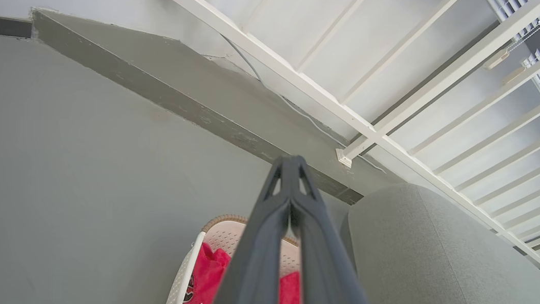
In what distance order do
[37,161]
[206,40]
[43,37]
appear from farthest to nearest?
[206,40], [43,37], [37,161]

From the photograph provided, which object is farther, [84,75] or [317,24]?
[317,24]

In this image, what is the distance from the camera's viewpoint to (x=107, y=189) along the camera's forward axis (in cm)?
48.0

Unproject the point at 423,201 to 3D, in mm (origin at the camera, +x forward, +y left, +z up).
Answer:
(577, -366, -119)

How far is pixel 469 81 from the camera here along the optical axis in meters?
0.883

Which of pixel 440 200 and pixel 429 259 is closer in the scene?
pixel 429 259

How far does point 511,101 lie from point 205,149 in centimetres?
108.7

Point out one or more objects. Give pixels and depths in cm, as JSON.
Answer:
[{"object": "basket", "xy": [182, 284], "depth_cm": 33.0}]

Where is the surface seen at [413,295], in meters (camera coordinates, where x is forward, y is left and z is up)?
(0.463, -0.276, -0.276)

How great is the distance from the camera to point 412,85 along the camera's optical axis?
3.238 feet

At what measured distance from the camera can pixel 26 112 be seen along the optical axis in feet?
1.542

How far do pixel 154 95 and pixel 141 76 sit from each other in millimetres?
56

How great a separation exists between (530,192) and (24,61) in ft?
6.176

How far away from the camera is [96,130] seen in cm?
53.5

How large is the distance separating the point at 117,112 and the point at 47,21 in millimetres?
242

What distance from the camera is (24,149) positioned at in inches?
17.09

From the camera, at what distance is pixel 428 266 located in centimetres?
47.6

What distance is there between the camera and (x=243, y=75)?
2.989 ft
